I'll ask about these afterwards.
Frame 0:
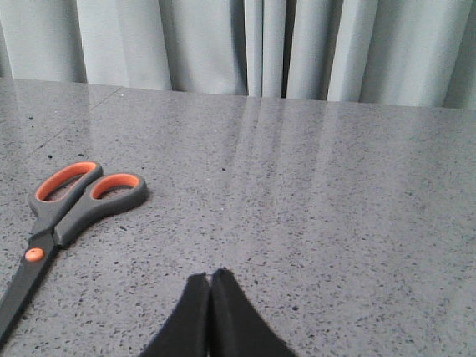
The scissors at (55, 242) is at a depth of 25.5 centimetres.
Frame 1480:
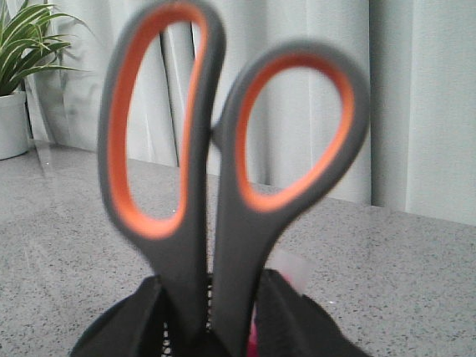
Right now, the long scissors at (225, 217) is 3.1 centimetres from the gripper tips.
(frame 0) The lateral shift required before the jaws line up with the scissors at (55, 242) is 9.6 centimetres left.
